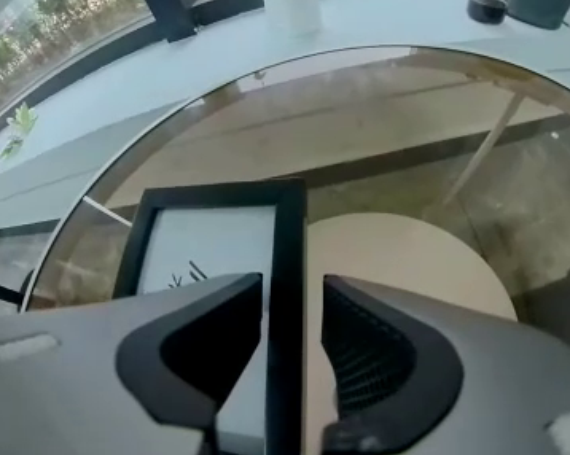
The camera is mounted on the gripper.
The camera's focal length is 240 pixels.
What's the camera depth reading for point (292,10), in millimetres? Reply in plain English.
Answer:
That's 263mm.
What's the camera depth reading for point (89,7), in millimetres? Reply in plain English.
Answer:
That's 358mm.
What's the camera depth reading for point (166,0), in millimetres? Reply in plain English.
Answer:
That's 310mm.
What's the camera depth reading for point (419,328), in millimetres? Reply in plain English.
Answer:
That's 69mm.
